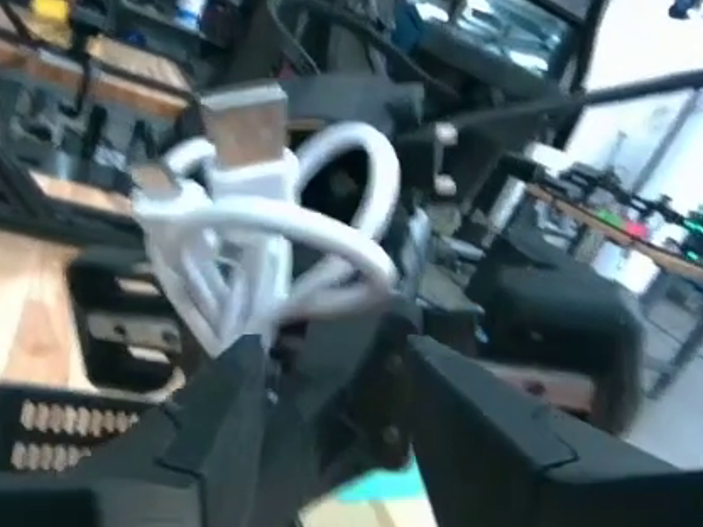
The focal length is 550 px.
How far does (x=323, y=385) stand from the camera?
0.477 feet

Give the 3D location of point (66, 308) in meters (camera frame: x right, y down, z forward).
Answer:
(-0.238, 0.037, 0.436)

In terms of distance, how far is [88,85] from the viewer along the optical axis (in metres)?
1.373

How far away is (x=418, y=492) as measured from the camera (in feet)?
1.362

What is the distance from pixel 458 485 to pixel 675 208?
4577 millimetres

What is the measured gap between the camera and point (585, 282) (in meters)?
0.168

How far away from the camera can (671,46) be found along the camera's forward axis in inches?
192.48

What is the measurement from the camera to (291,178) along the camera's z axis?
139mm

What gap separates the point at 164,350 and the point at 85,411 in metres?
0.124

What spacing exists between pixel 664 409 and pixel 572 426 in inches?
154.11

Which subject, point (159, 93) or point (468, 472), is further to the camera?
point (159, 93)

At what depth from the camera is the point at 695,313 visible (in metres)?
3.804

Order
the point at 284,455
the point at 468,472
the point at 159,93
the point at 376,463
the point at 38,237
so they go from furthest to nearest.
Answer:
the point at 159,93 > the point at 38,237 > the point at 376,463 > the point at 284,455 > the point at 468,472

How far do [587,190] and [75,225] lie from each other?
4031 mm

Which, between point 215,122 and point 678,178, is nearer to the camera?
point 215,122

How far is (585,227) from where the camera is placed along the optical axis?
385.2cm

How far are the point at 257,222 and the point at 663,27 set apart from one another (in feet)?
18.911

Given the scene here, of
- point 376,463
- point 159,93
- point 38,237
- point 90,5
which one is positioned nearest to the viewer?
point 376,463

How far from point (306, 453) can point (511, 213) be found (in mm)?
4234

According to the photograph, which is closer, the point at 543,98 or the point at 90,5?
the point at 543,98

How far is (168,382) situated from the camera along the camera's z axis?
0.214 m

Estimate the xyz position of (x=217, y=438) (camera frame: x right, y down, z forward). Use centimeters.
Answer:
(-1.6, 2.1, 6.4)

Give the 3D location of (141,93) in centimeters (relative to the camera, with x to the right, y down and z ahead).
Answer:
(-57.0, -45.9, 143.7)
